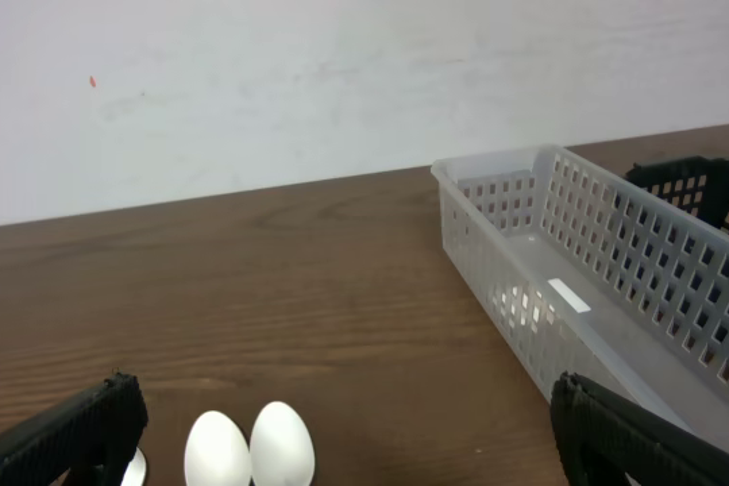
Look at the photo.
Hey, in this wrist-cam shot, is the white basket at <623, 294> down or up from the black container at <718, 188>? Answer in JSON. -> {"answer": "down"}
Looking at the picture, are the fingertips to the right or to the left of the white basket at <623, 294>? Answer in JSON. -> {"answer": "left"}
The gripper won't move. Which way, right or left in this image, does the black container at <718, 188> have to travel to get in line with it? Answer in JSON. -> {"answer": "left"}
